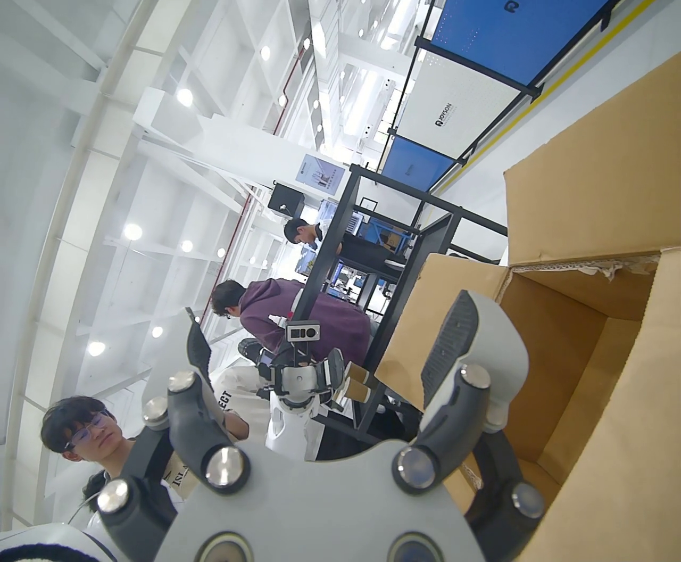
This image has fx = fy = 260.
### Could you estimate how far pixel (201, 154) is from the camera?
3.24m

### Depth of pixel (526, 69) minus depth of the box wall located at (574, 330)?
1.45m

### Which is closer: pixel (173, 245), pixel (371, 253)?
pixel (371, 253)

